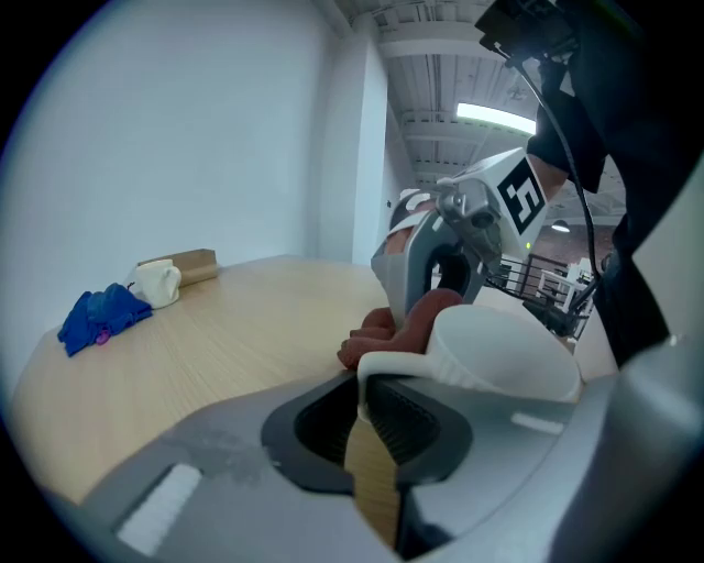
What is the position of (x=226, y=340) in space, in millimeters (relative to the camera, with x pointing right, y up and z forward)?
(-182, -79, 193)

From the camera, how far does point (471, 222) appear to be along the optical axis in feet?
0.369

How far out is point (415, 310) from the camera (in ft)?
0.350

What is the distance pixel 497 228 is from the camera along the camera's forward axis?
0.387 ft

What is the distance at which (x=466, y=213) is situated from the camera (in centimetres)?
10.7

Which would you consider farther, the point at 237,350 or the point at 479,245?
the point at 237,350

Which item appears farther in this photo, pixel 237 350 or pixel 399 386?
pixel 237 350

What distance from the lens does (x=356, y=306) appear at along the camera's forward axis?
1.066ft

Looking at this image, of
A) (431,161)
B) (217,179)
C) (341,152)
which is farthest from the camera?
(431,161)

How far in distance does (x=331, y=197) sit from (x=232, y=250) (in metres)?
0.671

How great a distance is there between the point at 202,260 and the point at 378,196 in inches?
49.85

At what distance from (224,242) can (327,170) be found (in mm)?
761

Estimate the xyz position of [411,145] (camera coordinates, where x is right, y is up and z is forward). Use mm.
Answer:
(1241, 3037, 2891)

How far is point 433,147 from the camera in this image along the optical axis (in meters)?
2.838

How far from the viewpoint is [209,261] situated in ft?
1.309

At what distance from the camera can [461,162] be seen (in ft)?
10.070

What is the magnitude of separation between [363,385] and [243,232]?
29.22 inches
